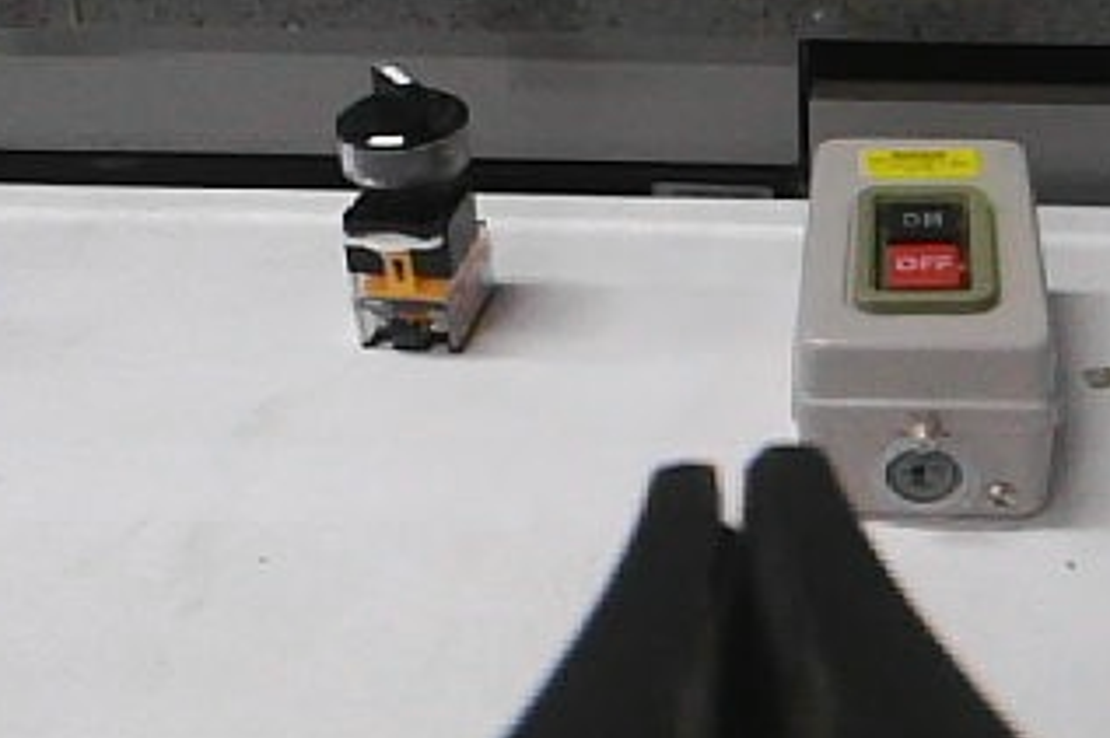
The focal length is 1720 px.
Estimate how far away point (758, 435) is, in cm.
42.9
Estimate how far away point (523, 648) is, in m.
0.366
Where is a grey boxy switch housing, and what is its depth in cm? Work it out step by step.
Location: (926, 382)
Edge pixels: (796, 330), (1052, 330)
Span in pixels = 1052 - 796 = 256 px
Real span ≈ 5.6 cm
Depth = focal length × real span / span in pixels = 1720 × 5.6 / 256 = 37.6 cm
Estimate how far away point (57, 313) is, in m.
0.494
